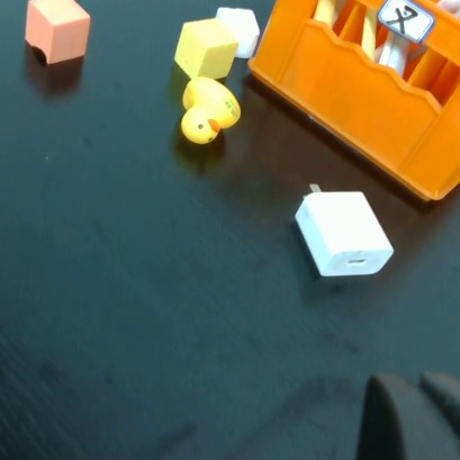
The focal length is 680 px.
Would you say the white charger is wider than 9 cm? No.
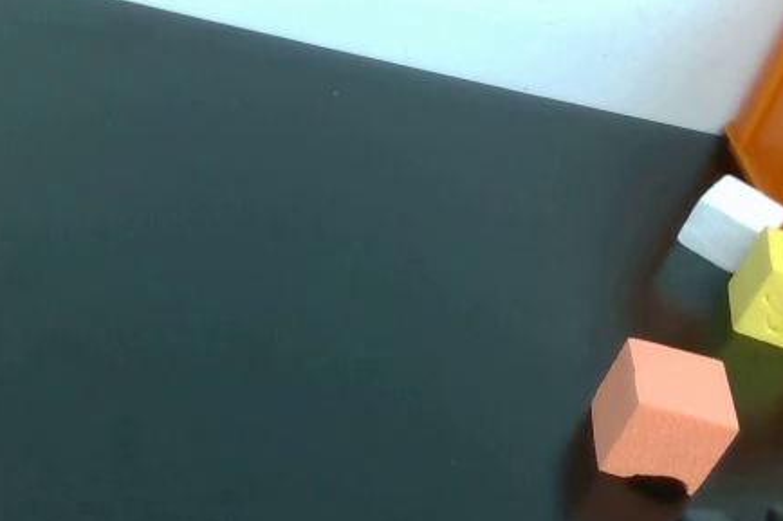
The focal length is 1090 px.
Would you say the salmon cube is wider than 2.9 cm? Yes.
